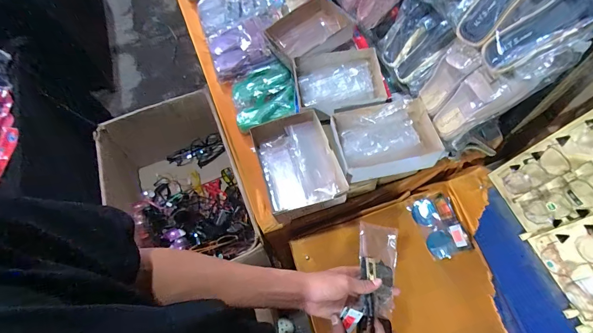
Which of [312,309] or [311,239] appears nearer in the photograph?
[312,309]

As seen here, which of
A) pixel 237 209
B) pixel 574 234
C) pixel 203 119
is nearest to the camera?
pixel 574 234

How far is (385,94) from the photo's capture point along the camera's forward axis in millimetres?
770

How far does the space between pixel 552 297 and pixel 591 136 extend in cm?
33.6

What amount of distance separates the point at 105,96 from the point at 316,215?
1.69 meters

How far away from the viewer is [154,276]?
0.41m

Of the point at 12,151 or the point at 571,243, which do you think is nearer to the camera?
the point at 571,243

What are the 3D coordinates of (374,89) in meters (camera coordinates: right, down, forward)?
(0.196, -0.193, 0.765)

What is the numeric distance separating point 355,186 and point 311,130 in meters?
0.17

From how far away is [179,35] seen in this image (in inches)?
81.78

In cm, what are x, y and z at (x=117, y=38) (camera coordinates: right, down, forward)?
(-120.0, -85.8, 204.0)

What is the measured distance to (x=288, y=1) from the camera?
3.350 ft

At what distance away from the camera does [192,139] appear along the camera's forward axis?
1.09 m

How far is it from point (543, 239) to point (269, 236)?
589 mm

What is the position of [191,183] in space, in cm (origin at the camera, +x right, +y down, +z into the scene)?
(-36.6, 5.8, 105.9)

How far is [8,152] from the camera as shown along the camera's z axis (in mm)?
908

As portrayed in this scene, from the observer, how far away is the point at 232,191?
967 millimetres

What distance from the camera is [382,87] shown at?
0.77 m

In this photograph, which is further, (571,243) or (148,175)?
(148,175)

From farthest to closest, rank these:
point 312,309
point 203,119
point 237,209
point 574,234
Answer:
point 203,119 > point 237,209 > point 574,234 > point 312,309

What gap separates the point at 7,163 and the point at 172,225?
0.51 metres

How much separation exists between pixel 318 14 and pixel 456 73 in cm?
45.6

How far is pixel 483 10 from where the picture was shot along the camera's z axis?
512 millimetres
